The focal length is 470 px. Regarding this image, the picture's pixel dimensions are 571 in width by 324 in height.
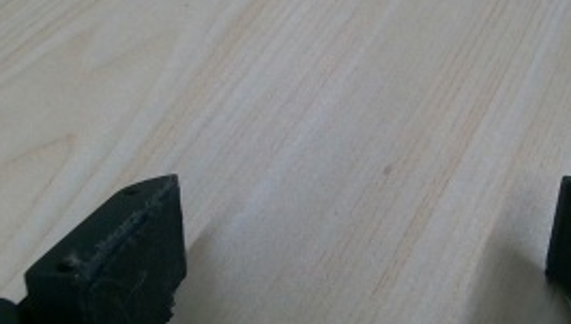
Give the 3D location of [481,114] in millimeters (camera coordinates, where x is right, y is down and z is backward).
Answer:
(53, -13, -122)

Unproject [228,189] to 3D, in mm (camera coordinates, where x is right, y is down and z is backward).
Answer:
(-14, 7, -116)

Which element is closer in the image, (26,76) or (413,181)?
(413,181)

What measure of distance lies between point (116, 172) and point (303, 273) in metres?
0.054

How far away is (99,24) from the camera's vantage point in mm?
146

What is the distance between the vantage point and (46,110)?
13.1cm

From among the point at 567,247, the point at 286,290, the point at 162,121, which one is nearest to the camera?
the point at 567,247

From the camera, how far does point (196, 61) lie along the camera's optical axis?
13.6cm

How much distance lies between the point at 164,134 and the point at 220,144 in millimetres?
15

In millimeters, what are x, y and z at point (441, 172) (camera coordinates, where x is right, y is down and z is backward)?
(39, 3, -114)

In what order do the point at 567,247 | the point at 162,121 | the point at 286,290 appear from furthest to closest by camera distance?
the point at 162,121 → the point at 286,290 → the point at 567,247

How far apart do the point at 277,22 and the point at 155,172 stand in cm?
5.8

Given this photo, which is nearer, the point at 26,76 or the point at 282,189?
the point at 282,189

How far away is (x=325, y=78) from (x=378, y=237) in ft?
0.158

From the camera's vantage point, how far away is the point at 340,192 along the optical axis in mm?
114

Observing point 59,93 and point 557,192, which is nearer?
point 557,192

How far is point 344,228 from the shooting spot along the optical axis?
0.357 feet

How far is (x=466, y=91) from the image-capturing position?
12.5 cm

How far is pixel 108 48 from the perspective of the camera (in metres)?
0.141

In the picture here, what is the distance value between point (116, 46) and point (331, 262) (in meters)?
0.089

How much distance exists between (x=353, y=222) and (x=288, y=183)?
0.019 m

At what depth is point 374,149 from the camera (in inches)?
4.68

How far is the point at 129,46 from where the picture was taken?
141 mm
